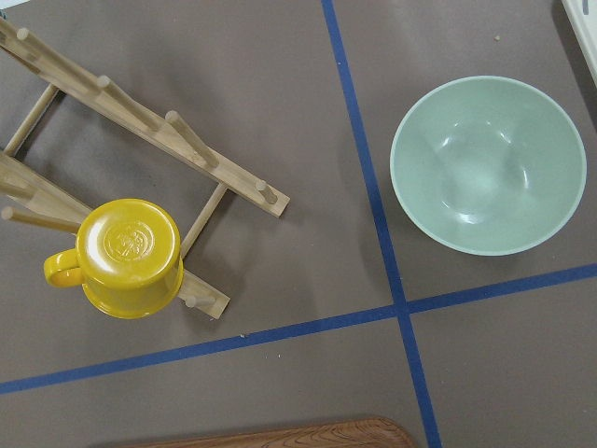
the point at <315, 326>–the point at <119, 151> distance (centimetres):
25.1
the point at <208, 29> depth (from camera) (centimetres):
43.0
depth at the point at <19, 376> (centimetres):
39.8
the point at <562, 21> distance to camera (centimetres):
37.6
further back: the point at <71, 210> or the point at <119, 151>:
point at <119, 151>
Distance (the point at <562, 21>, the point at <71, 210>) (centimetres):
45.4
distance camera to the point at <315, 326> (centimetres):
36.6
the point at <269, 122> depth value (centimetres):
40.3
